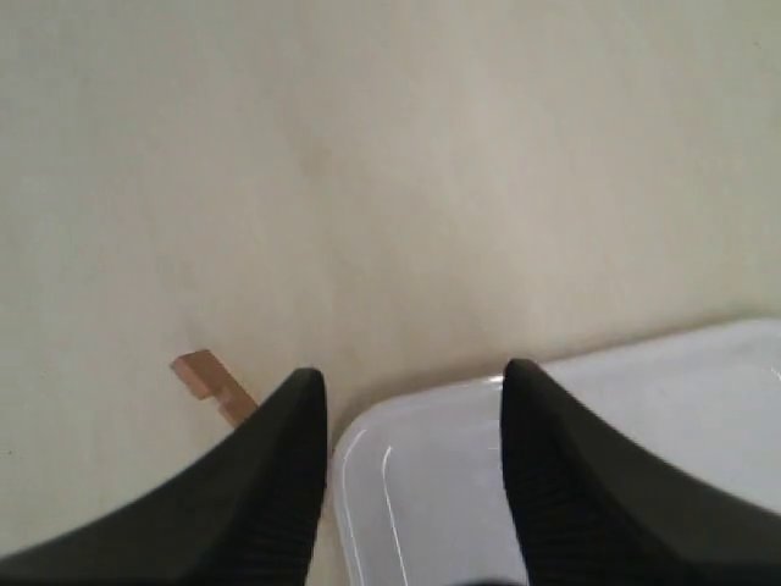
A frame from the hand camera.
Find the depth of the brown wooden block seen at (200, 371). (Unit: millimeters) 246 millimetres.
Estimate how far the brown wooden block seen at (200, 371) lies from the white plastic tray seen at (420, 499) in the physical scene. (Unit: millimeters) 102 millimetres.
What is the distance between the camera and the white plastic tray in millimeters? 236 millimetres.
